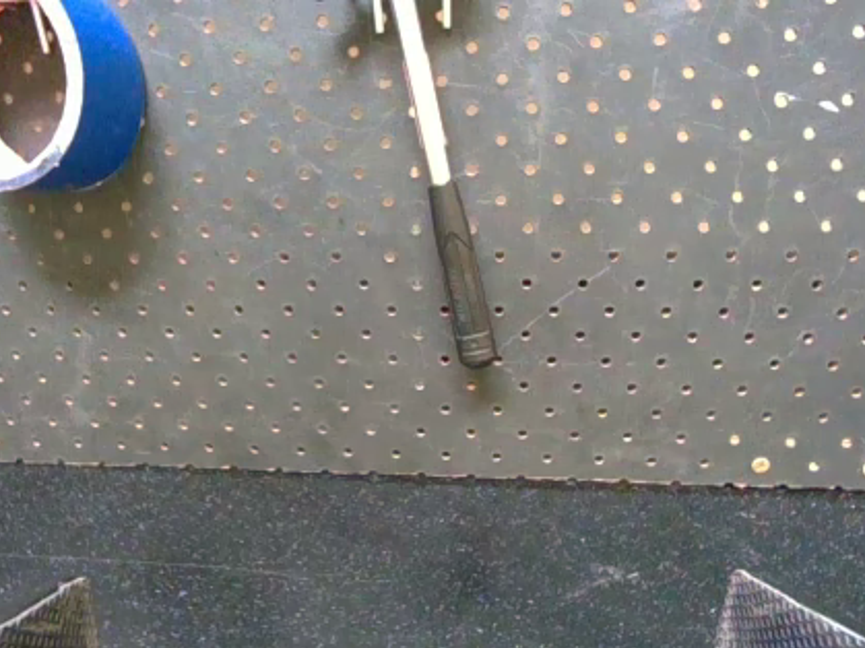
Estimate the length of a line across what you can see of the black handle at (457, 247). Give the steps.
Physical size ≈ 8.3 cm
Endpoints: (445, 183), (479, 366)
Size in pixels = √((479 - 445)² + (366 - 183)²) = 186 px
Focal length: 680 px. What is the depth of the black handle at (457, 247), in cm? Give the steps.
Distance from the camera = focal length · physical size / size in pixels = 680 · 8.3 / 186 = 30.3 cm
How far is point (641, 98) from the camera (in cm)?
28.0
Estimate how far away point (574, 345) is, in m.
0.320
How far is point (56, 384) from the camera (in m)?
0.366
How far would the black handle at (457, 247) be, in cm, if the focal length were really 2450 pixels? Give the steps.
Distance from the camera = focal length · physical size / size in pixels = 2450 · 8.3 / 186 = 109.3 cm
